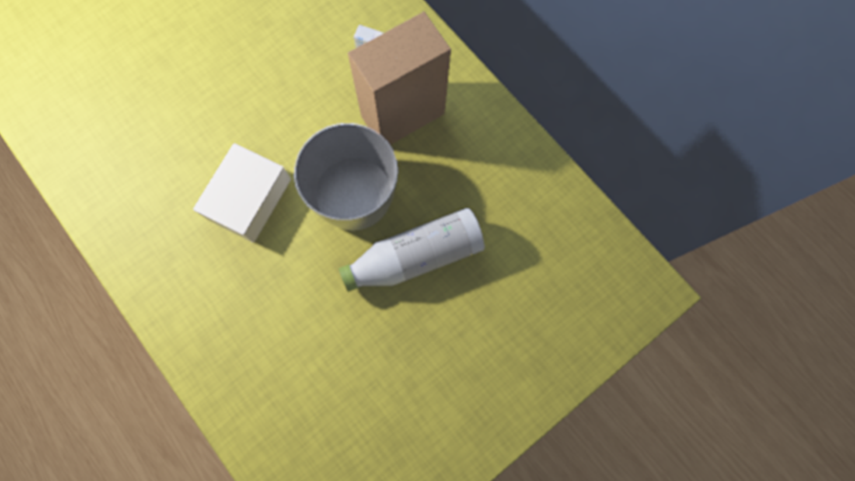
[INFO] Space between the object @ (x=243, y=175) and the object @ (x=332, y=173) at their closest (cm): 3 centimetres
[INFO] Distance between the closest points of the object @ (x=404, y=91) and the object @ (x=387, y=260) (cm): 12 centimetres
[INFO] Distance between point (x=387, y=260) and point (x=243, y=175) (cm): 20 centimetres
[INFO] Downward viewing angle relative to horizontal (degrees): 75 degrees
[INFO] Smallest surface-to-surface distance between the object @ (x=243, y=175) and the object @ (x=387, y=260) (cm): 11 centimetres
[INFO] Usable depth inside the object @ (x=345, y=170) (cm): 7 centimetres
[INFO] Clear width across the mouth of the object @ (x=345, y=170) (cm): 11 centimetres
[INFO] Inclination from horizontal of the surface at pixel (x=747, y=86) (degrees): 90 degrees
